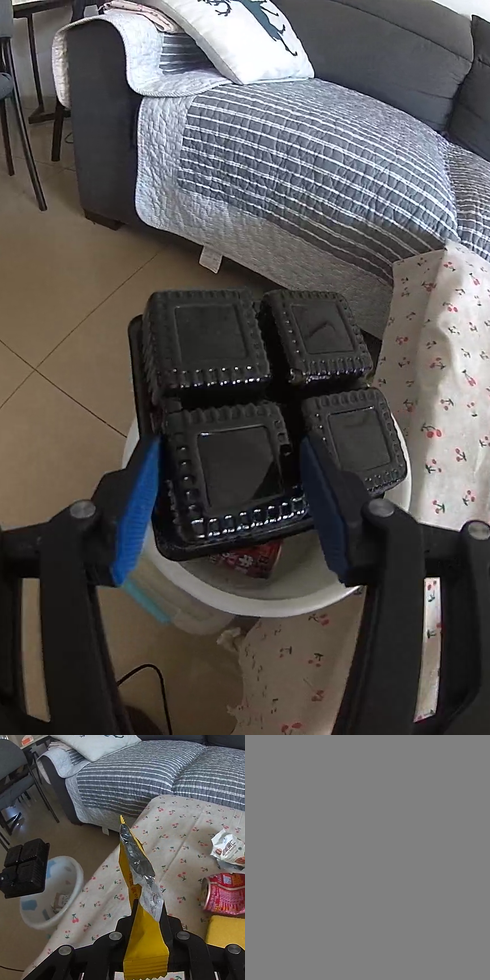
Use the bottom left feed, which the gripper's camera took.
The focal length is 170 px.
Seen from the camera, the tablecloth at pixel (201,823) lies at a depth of 0.311 m.
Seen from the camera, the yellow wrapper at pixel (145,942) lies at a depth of 0.072 m.
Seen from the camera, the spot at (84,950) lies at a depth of 0.075 m.
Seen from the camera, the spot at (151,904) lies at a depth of 0.094 m.
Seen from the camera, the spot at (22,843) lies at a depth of 1.168 m.
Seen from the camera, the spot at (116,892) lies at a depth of 0.270 m.
